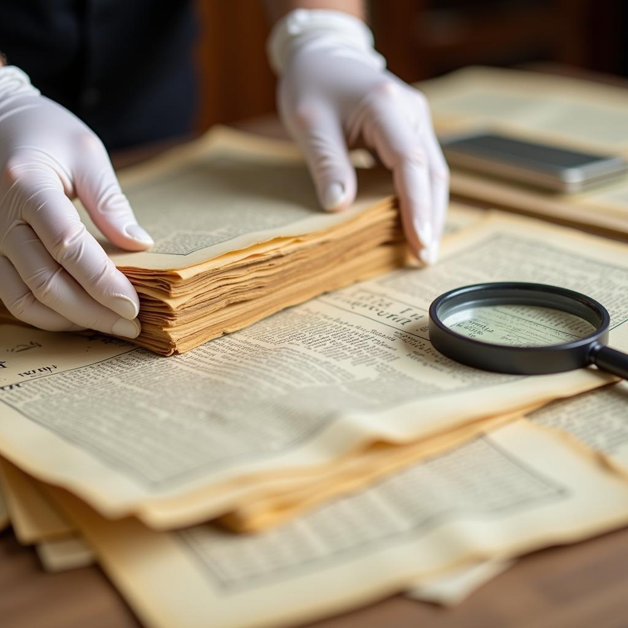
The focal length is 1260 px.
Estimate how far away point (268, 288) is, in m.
0.769
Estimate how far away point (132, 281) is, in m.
0.736
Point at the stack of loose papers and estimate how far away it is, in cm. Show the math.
Location: (244, 238)
Opposite edges: (113, 258), (397, 213)
Size in pixels = √((397 − 113)² + (258 − 213)²) = 288 px
Physical size ≈ 18.4 cm
Distance = focal length × physical size ÷ size in pixels = 1260 × 18.4 ÷ 288 = 80.5 cm
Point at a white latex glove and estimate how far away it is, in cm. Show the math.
Location: (355, 110)
Opposite edges: (287, 16), (440, 238)
Size in pixels = √((440 − 287)² + (238 − 16)²) = 270 px
Physical size ≈ 19.4 cm
Distance = focal length × physical size ÷ size in pixels = 1260 × 19.4 ÷ 270 = 90.5 cm
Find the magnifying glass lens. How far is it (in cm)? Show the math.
Location: (518, 324)
Opposite edges: (441, 319), (595, 330)
Size in pixels = √((595 − 441)² + (330 − 319)²) = 154 px
Physical size ≈ 8.6 cm
Distance = focal length × physical size ÷ size in pixels = 1260 × 8.6 ÷ 154 = 70.4 cm
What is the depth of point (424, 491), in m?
0.616
